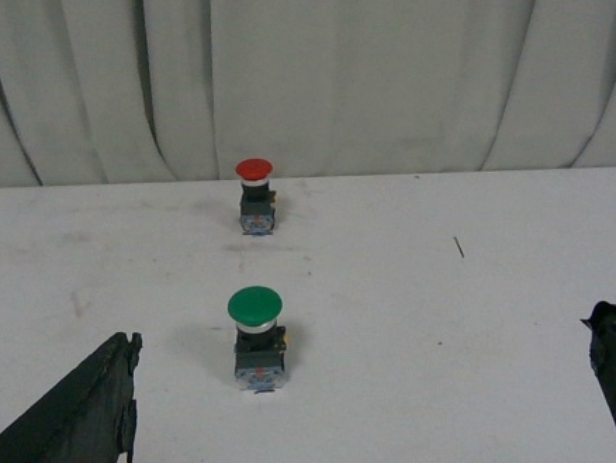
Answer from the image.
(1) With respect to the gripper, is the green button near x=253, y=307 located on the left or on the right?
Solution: The answer is left.
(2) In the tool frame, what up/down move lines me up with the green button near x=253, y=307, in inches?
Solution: The gripper should go 7.4 inches down.
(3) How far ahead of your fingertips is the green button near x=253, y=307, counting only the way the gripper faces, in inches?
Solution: Still 9.1 inches.
